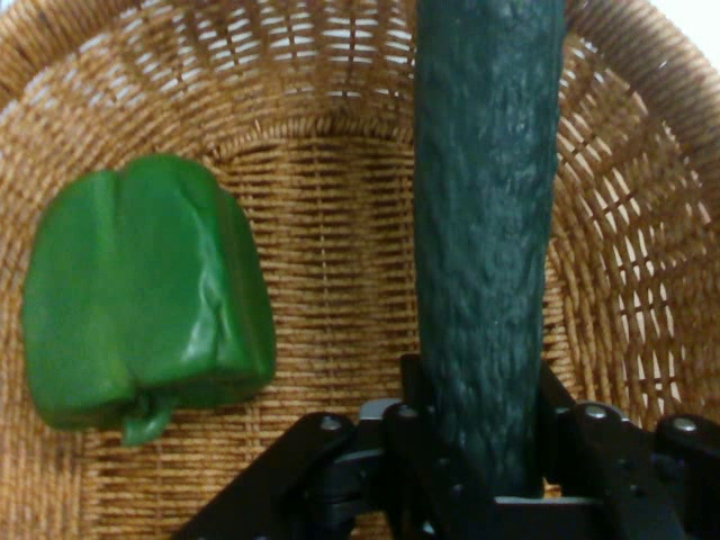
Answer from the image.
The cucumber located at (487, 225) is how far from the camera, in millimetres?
141 mm

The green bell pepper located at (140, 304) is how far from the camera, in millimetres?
189 mm

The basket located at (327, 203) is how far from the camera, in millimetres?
256 mm

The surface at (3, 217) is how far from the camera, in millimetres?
235 mm

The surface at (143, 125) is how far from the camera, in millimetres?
253 mm

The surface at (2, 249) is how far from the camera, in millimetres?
236 mm

